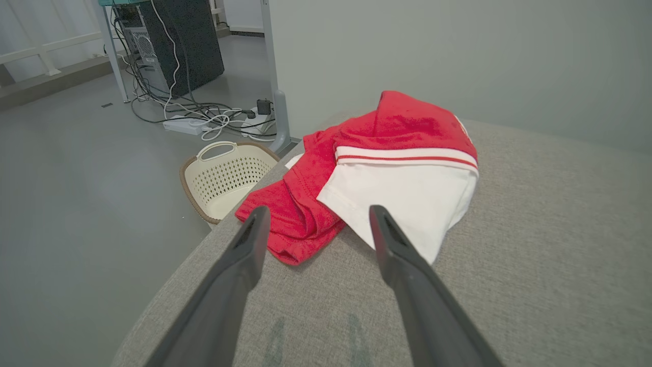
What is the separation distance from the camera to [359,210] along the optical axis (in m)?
0.191

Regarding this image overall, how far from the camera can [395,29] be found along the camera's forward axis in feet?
1.875

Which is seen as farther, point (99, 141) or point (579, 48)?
point (99, 141)

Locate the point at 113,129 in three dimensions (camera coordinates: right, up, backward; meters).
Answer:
(-1.025, 0.324, -1.177)

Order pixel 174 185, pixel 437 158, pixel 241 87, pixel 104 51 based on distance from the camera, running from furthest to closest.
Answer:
1. pixel 104 51
2. pixel 241 87
3. pixel 174 185
4. pixel 437 158

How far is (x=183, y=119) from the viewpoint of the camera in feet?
3.794

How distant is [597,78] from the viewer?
47.2cm

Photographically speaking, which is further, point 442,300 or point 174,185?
point 174,185

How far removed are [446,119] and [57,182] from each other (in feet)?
4.293

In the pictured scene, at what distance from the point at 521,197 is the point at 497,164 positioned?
0.055 meters

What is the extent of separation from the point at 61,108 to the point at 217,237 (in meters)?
1.946

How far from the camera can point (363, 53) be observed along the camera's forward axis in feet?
2.073

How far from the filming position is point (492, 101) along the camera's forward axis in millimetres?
581

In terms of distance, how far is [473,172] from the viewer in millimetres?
204

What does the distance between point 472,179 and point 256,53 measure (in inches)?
94.41

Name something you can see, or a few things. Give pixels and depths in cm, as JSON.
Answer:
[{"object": "power strip", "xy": [183, 125], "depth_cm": 112.0}, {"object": "garment", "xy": [387, 168], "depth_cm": 21.9}]

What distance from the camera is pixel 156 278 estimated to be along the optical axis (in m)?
0.610

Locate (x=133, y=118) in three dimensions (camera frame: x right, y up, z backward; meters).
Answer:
(-0.992, 0.405, -1.261)
